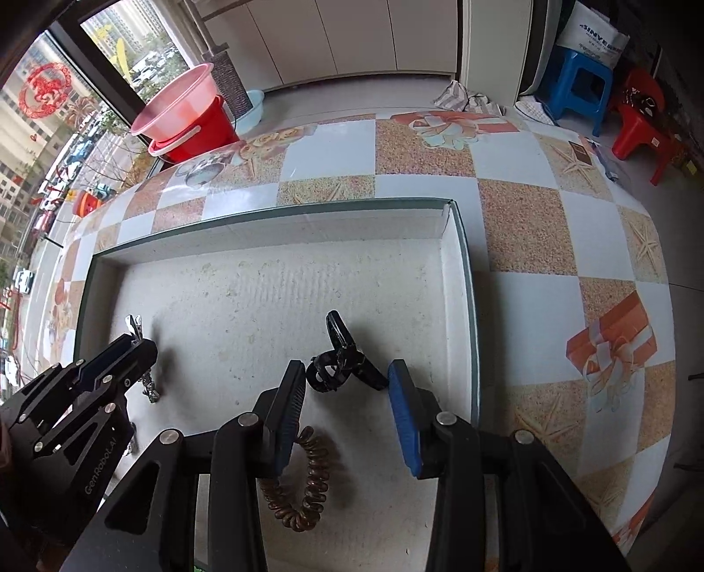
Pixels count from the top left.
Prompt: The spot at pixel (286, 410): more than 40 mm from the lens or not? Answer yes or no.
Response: Yes

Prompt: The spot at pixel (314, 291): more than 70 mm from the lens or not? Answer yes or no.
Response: Yes

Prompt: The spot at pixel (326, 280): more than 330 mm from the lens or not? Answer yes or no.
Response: No

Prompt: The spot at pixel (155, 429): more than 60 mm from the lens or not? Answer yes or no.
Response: Yes

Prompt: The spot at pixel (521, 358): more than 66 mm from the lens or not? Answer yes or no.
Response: Yes

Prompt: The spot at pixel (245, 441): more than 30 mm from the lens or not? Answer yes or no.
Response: Yes

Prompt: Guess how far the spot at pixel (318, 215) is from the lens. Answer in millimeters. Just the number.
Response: 129

